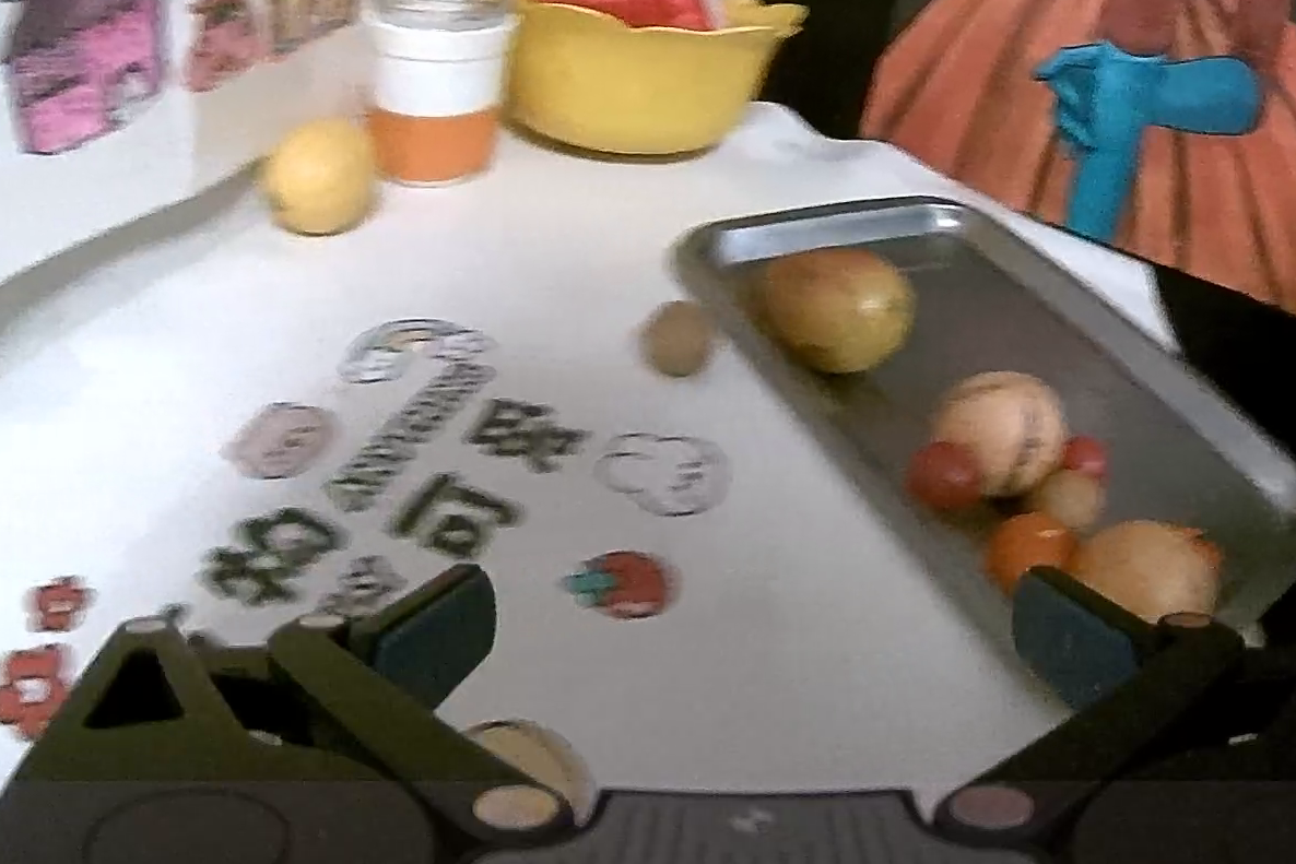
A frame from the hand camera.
The true width of the larger yellow-brown fruit located at x=840, y=311 is 6.0 cm.
Between the larger yellow-brown fruit located at x=840, y=311 and the yellow bowl located at x=591, y=80, the greater distance from the camera belongs to the yellow bowl.
Looking at the metal tray located at x=992, y=306 and the small round pale fruit located at x=1010, y=419, the camera sits closer to the small round pale fruit.
